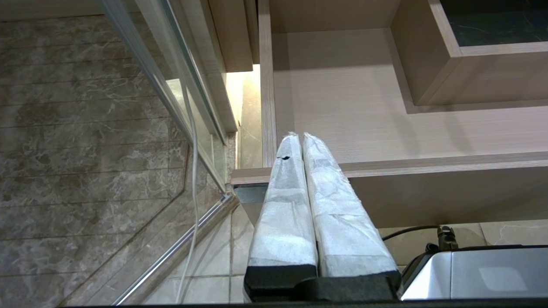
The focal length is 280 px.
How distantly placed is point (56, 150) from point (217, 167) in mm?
388

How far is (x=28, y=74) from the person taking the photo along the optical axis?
0.76 metres

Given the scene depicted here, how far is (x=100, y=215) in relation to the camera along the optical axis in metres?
0.58

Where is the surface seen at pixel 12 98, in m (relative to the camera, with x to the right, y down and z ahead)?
(-0.677, -0.144, 0.721)

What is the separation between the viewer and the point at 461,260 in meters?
0.37

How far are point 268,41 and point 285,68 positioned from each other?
130mm

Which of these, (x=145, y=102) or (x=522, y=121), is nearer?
(x=522, y=121)

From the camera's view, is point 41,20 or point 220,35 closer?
point 220,35

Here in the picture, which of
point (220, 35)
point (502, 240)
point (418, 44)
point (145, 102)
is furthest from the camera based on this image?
point (145, 102)

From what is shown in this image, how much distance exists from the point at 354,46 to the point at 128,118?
55.1 cm

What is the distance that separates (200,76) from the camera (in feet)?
1.56

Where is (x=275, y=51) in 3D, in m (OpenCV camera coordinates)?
(0.001, -0.191, 0.523)

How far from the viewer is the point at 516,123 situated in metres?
0.45

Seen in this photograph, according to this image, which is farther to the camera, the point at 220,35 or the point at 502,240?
the point at 502,240

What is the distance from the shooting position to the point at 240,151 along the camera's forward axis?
669 mm

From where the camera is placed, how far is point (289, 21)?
514 millimetres

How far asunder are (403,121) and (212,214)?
398 millimetres

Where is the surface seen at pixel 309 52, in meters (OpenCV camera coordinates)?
(0.065, -0.189, 0.524)

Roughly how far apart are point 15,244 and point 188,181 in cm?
35.7

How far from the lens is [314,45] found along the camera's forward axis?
0.53 metres

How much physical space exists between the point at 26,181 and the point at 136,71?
0.36 meters

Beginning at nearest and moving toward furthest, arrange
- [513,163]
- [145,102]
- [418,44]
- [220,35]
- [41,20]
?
[513,163], [418,44], [220,35], [145,102], [41,20]

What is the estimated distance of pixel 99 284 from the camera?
0.53 m
